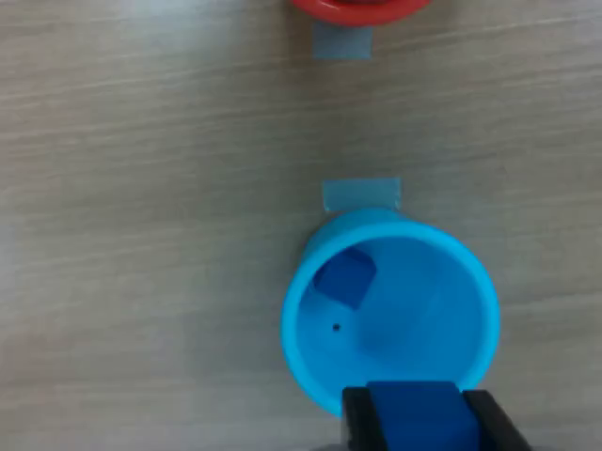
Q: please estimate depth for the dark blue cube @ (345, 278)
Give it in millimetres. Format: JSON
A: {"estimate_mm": 301}
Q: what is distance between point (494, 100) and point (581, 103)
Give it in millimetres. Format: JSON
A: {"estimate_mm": 48}
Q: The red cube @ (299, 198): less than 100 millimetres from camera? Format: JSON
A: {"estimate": null}
